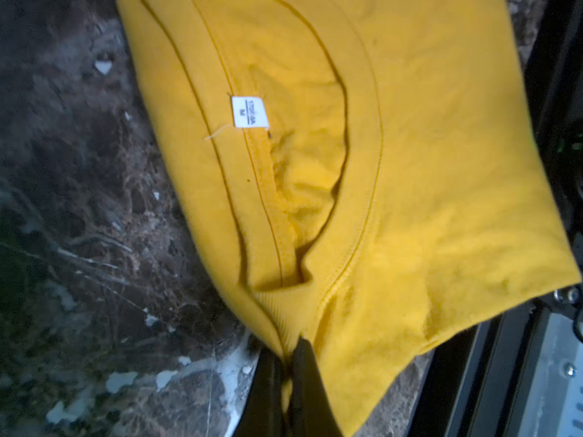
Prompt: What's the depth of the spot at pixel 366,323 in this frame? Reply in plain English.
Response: Around 5.0 in.

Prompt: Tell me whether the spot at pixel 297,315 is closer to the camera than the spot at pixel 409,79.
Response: Yes.

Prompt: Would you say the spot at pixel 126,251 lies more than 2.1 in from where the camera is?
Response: Yes.

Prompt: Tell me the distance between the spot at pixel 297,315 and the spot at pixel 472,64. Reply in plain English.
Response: I'd say 6.9 in.

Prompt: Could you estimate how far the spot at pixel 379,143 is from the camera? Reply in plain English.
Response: About 5.0 in from the camera.

